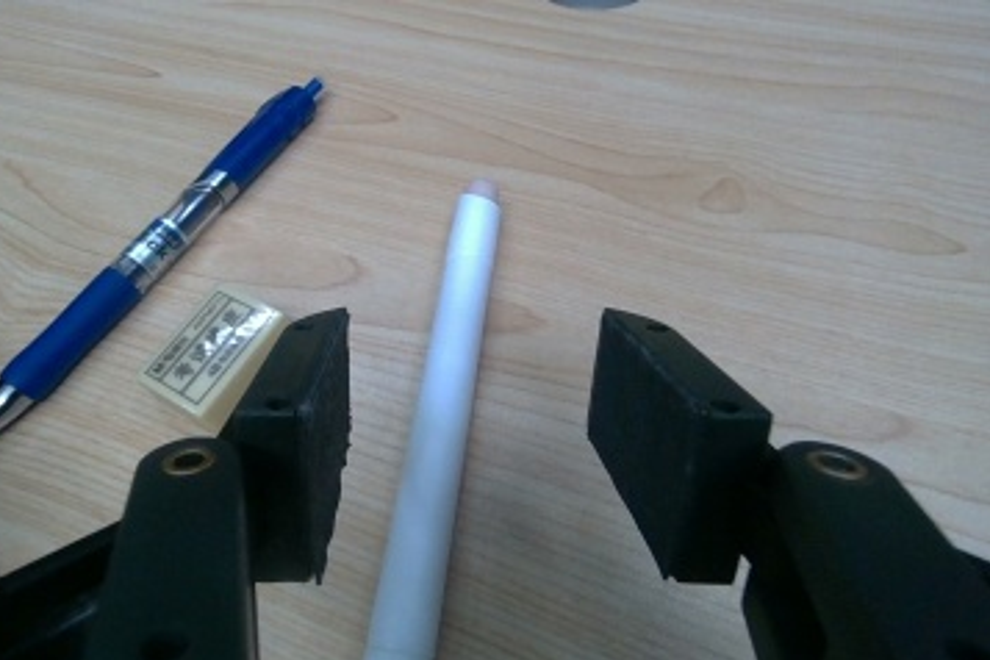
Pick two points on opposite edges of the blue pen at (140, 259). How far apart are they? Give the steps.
Physical size ~ 1.2 cm
Opposite edges: (128, 248), (160, 279)
Size in pixels = sqrt((160 - 128)**2 + (279 - 248)**2) = 45 px
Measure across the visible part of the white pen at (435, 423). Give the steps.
Physical size ~ 1.2 cm
Opposite edges: (415, 420), (466, 430)
Size in pixels = sqrt((466 - 415)**2 + (430 - 420)**2) = 52 px
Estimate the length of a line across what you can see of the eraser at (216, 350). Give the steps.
Physical size ~ 3.0 cm
Opposite edges: (178, 406), (251, 301)
Size in pixels = sqrt((251 - 178)**2 + (406 - 301)**2) = 128 px
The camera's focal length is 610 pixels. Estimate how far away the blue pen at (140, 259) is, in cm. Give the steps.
Depth = focal length * physical size / size in pixels = 610 * 1.2 / 45 = 16.3 cm
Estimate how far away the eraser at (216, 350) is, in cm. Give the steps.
Depth = focal length * physical size / size in pixels = 610 * 3.0 / 128 = 14.3 cm
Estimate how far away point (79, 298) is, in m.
0.160
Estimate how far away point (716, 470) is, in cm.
7.2
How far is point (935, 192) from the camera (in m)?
0.165
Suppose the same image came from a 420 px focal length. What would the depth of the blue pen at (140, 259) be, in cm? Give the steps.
Depth = focal length * physical size / size in pixels = 420 * 1.2 / 45 = 11.2 cm
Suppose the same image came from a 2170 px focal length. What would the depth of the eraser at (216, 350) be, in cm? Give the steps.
Depth = focal length * physical size / size in pixels = 2170 * 3.0 / 128 = 50.9 cm
